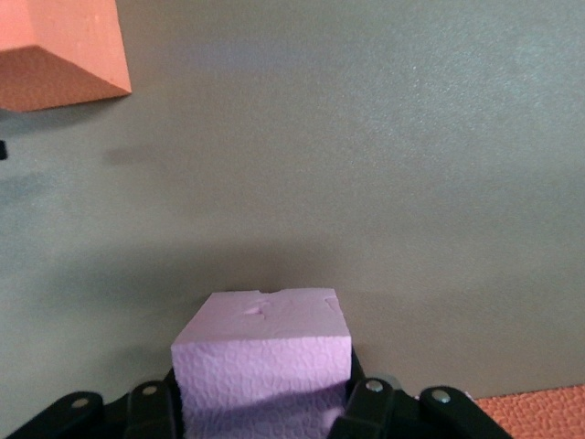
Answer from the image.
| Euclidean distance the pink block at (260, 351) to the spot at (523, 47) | 0.17 m |
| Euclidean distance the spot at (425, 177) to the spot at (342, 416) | 0.11 m |
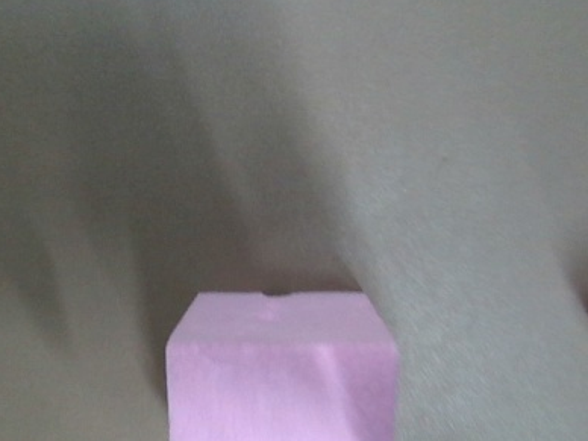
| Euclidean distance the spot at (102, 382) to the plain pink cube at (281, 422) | 0.09 m |
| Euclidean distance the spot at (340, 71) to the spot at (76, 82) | 0.09 m |
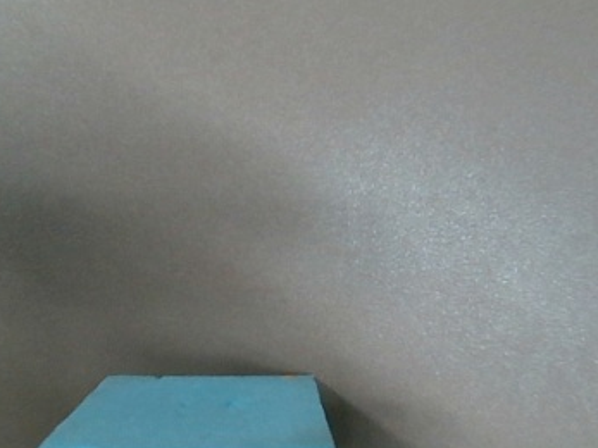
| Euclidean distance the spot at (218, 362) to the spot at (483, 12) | 0.12 m |
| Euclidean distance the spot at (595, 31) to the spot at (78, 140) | 0.15 m |
